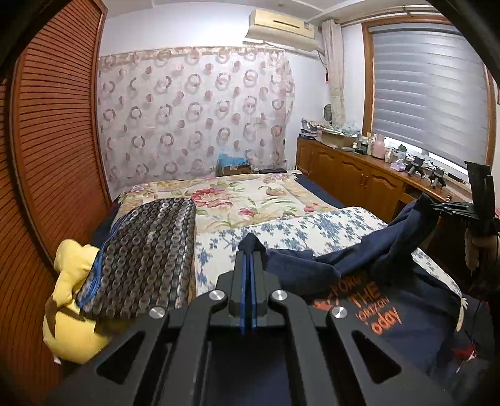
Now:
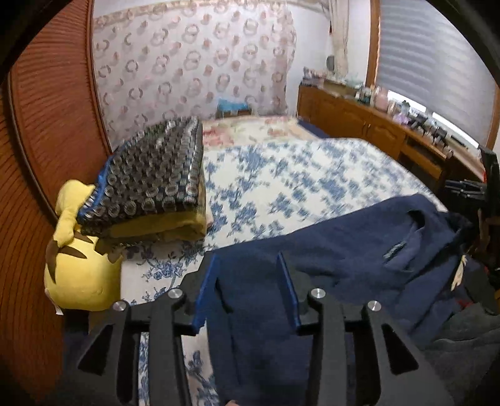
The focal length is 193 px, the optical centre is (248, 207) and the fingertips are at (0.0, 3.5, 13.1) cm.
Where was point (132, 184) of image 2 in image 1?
[125, 281]
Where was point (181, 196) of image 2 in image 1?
[172, 310]
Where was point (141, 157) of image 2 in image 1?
[133, 250]
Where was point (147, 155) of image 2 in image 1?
[139, 249]
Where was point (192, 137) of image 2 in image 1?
[183, 232]
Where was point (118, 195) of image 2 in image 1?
[113, 289]
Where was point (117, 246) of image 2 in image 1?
[115, 333]
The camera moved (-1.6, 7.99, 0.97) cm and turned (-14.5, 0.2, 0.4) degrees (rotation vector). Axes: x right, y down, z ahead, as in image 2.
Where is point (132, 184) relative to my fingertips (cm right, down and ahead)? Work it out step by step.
In image 1: (125, 281)
Lens distortion: too large to triangulate
Depth by eye ≈ 23.1 cm
Right of the camera ≈ -16.1 cm
Down from the camera ≈ -3.2 cm
From the fingertips = (right, down, depth) − fingertips = (-16.1, -3.2, 23.1) − (0.0, 3.5, 13.1) = (-16.1, -6.7, 10.0) cm
Would the fingertips close on that exact spot? no
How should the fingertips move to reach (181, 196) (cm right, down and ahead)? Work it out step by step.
In image 1: (172, 310)
Lens distortion: too large to triangulate
Depth by eye ≈ 19.3 cm
Right of the camera ≈ -7.0 cm
Down from the camera ≈ -1.2 cm
From the fingertips = (right, down, depth) − fingertips = (-7.0, -1.2, 19.3) − (0.0, 3.5, 13.1) = (-7.0, -4.7, 6.2) cm
Would the fingertips close on that exact spot? no
